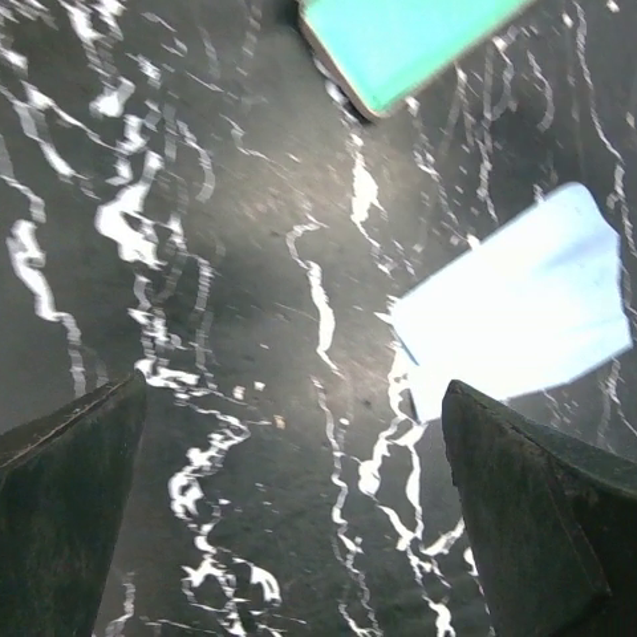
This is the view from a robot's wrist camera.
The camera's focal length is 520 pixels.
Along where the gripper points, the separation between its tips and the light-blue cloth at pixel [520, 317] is 0.115 metres.
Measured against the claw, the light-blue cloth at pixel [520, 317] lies right.
